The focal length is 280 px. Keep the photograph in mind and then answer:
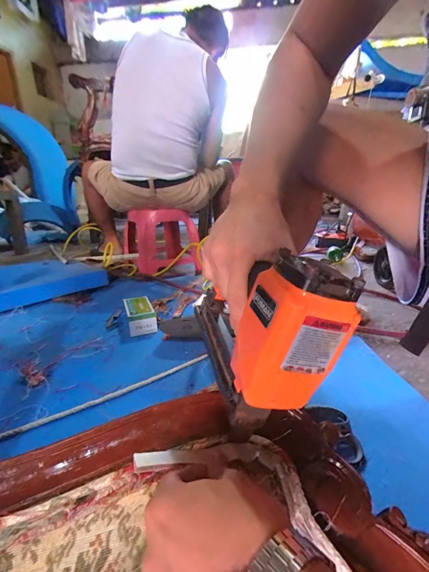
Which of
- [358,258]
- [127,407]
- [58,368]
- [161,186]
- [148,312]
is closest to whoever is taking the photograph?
[127,407]

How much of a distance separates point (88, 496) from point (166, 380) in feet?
0.938

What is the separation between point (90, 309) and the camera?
796mm

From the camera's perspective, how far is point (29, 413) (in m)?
0.426

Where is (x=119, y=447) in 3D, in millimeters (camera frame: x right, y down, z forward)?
(-80, 135, 233)

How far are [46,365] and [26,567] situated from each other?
41.1 centimetres

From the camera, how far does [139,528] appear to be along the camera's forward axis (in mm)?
199

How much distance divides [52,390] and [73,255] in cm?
120.4

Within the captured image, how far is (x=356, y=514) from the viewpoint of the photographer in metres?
0.216

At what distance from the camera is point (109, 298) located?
87.6cm

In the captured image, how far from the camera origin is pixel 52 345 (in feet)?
2.008

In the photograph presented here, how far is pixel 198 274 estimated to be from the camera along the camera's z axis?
112.5 cm

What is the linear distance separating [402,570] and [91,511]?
22.2 cm

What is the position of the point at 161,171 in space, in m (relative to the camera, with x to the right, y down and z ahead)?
(-0.196, -0.426, 1.030)

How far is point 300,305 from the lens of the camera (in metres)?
0.161

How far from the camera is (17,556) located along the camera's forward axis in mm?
181

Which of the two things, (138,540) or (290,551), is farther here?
(138,540)

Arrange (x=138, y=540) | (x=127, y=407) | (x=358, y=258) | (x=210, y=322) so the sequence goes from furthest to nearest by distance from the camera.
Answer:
(x=358, y=258), (x=127, y=407), (x=210, y=322), (x=138, y=540)

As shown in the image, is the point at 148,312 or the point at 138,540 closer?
the point at 138,540

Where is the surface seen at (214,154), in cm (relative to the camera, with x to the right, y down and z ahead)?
(-0.1, -55.8, 118.4)

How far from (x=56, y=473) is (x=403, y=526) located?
27.0 centimetres

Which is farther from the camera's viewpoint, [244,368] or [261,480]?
[261,480]

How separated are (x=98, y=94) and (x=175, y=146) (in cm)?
92.1
